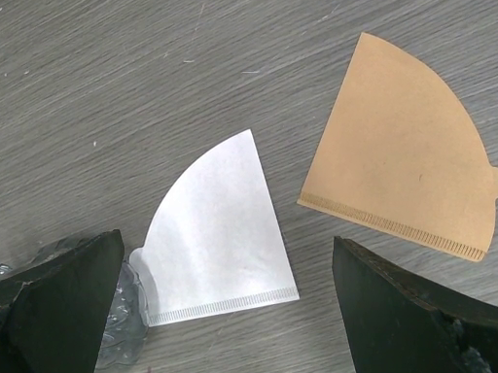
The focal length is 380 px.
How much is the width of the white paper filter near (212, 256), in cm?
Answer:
Approximately 11.0 centimeters.
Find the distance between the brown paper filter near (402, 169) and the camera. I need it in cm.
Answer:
About 23.6 centimeters from the camera.
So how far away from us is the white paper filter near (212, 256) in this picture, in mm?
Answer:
Approximately 265 millimeters.
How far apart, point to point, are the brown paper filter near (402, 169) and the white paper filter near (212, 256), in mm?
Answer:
The distance is about 136 millimeters.
